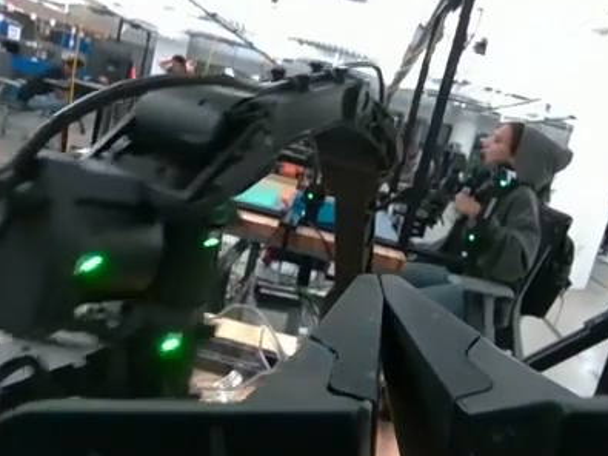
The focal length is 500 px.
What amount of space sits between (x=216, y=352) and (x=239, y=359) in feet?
0.12

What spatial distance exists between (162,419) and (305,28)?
17.563ft

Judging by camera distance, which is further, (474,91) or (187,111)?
(474,91)

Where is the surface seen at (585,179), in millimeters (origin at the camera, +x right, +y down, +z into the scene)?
(2808, -483, 4760)

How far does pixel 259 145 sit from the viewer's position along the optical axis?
0.931 feet

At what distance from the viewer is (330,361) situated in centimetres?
6.8

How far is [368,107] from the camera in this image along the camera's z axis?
44.5 cm

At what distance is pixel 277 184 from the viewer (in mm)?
2245

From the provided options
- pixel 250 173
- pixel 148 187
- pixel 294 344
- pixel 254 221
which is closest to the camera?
pixel 148 187

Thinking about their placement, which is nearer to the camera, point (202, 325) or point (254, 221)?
point (202, 325)

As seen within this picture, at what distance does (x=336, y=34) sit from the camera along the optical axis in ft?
16.31

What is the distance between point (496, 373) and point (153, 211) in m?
0.22

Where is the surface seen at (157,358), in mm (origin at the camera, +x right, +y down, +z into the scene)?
(-79, 70, 278)

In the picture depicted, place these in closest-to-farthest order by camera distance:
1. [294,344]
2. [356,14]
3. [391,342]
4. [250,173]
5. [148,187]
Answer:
[391,342] < [148,187] < [250,173] < [294,344] < [356,14]

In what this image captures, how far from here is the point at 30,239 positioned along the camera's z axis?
21.3 centimetres

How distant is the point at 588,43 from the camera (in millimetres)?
4605

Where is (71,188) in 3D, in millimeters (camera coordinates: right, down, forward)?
(-99, -17, 219)

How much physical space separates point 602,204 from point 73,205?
5.47 meters

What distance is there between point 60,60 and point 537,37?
4849 millimetres

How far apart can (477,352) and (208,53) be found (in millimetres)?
5602

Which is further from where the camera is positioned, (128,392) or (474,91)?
(474,91)

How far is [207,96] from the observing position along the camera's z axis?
0.28 m

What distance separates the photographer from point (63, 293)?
0.22m
